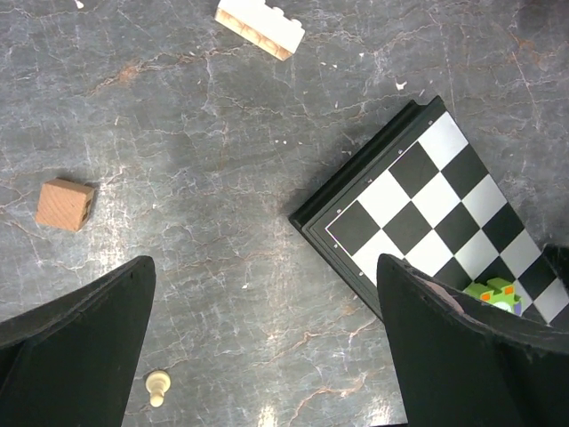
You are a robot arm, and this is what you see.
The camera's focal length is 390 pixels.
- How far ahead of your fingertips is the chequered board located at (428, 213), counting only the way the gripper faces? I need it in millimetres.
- About 131 millimetres.
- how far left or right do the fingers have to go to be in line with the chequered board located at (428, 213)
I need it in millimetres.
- Right by 142 millimetres.
